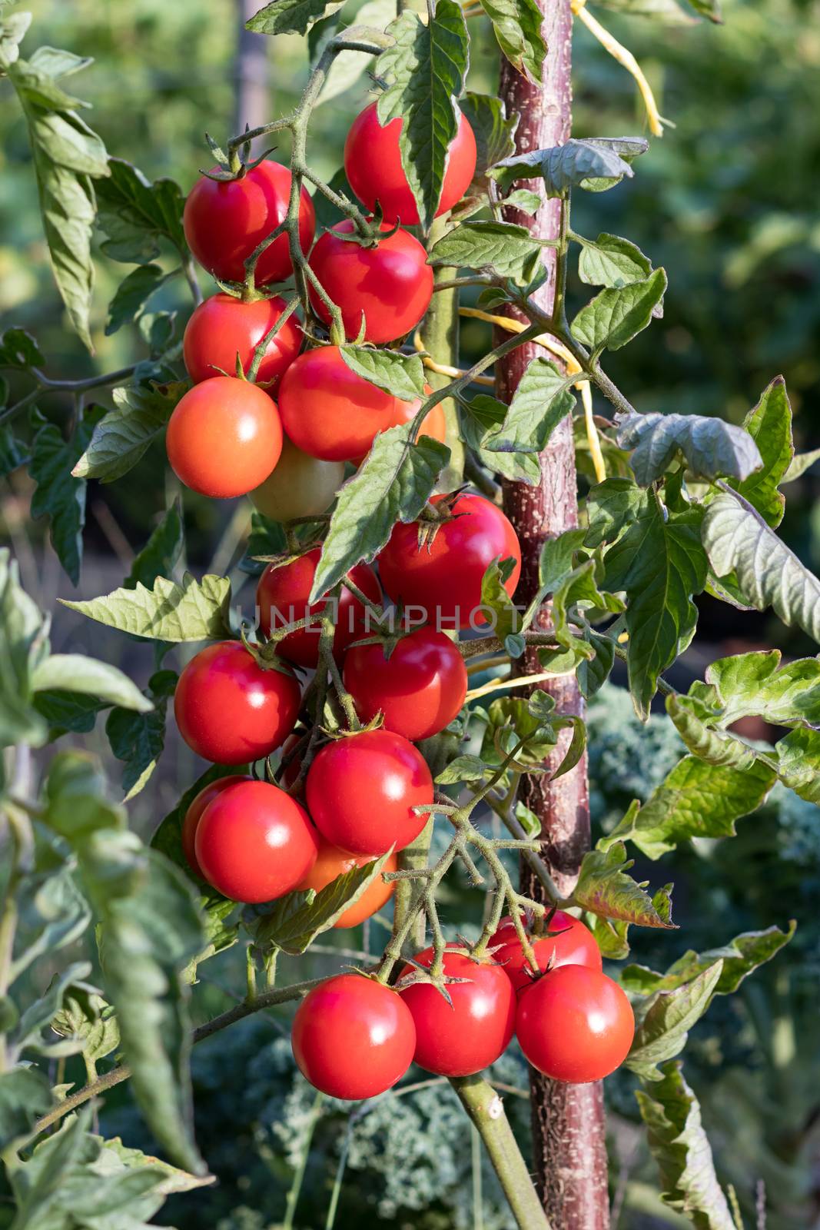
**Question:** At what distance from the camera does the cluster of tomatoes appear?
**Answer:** Roughly 0.581 m.

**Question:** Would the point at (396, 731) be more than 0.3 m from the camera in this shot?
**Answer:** yes

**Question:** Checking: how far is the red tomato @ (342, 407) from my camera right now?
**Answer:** About 0.560 m from the camera.

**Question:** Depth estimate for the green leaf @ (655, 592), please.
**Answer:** Roughly 0.565 m from the viewpoint.

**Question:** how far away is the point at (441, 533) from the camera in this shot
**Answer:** Looks like 0.582 m.

